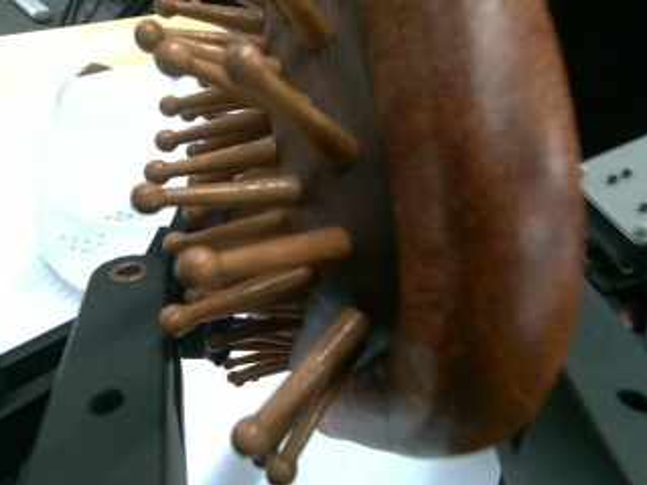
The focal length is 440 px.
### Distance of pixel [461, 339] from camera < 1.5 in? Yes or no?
No

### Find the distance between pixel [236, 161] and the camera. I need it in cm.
8.6 cm

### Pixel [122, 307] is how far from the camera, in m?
0.072 m

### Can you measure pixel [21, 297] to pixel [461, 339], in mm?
291 mm

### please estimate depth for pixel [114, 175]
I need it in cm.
32.6 cm

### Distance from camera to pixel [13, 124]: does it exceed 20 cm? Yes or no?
Yes

